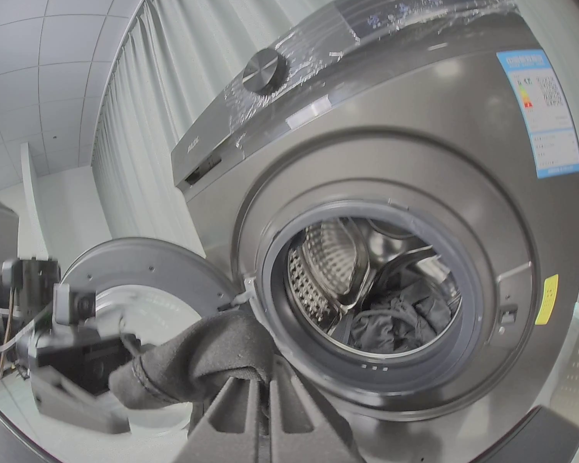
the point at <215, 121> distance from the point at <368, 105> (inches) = 9
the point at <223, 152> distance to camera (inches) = 11
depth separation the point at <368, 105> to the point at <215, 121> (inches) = 4
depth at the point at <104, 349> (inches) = 4
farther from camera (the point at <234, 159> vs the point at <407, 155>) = point at <234, 159>
